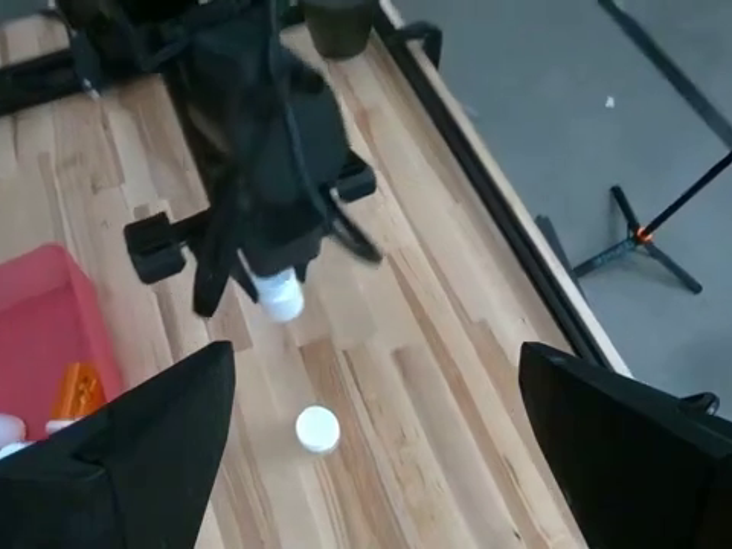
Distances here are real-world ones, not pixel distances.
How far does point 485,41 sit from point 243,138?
194.7 cm

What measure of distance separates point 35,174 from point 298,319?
0.410 metres

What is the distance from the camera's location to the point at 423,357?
54.2 cm

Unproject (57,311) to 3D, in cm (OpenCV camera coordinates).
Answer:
(-35.8, 4.3, 55.1)

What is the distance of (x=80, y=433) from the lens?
6.3 centimetres

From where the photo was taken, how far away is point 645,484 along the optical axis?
0.073 metres

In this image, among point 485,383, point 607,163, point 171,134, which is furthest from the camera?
point 607,163

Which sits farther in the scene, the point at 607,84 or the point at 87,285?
the point at 607,84

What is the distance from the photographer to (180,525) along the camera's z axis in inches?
3.02

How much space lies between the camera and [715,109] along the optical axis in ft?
5.905

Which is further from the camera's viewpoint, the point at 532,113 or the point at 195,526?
the point at 532,113

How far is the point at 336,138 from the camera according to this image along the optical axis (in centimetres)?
25.5

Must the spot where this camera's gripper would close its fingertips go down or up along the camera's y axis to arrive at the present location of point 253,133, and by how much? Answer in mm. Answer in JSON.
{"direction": "up", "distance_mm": 84}

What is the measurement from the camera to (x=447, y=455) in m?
0.502

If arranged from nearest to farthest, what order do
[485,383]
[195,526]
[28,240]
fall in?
[195,526]
[485,383]
[28,240]

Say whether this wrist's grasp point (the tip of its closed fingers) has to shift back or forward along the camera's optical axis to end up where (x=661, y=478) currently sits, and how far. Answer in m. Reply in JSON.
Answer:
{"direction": "back", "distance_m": 0.039}

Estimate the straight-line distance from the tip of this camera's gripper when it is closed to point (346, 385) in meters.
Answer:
0.431

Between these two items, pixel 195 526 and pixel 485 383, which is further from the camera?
pixel 485 383

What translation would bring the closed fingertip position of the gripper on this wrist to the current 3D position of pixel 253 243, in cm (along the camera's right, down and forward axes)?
(-7.1, -3.7, 18.1)

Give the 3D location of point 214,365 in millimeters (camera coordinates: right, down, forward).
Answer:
(-28, 17, 90)

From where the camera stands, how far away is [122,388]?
0.519 meters

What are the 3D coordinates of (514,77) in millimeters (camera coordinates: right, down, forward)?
(543, -726, 1846)

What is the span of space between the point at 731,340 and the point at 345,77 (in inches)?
54.29

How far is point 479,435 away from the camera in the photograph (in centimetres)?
51.1

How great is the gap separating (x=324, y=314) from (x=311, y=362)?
0.056 meters

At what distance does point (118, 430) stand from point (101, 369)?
1.542 feet
